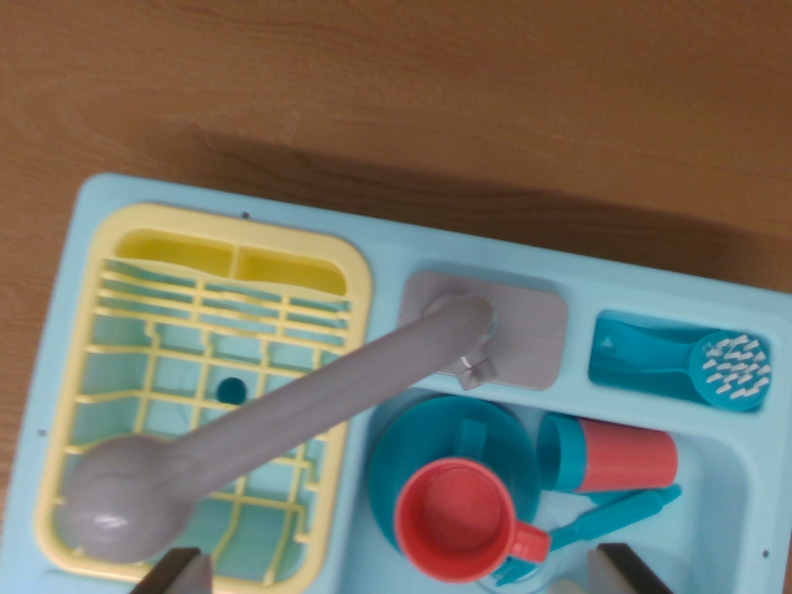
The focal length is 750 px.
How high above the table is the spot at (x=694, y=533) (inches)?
1.7

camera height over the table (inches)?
19.2

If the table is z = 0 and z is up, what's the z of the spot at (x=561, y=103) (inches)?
0.0

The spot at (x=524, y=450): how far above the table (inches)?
2.1

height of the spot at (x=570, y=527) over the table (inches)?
1.6

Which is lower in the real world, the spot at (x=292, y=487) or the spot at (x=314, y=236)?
spot at (x=292, y=487)

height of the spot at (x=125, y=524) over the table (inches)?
11.8

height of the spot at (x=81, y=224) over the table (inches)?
3.7

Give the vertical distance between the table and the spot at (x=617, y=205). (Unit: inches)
0.0

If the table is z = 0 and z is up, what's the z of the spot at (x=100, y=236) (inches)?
4.1

